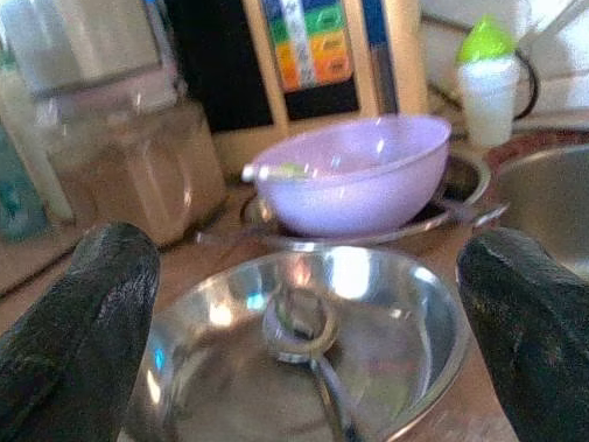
Query: how far is it point 567,336 to the metal utensil at pixel 306,348
Result: 174 millimeters
Query: What is the distance between the camera and the metal utensil at pixel 306,348?
Result: 229 millimeters
Query: Let me know the depth of point 360,184.
Result: 282 millimeters
Query: Which has the larger distance to the camera, point 279,348 or point 534,306?
Result: Point 279,348
Query: Work out how far point 353,65 is from the camera's viewpoint.
Result: 406 millimeters
Query: which of point 210,349 and point 34,349 does the camera see from farther away
Result: Point 210,349
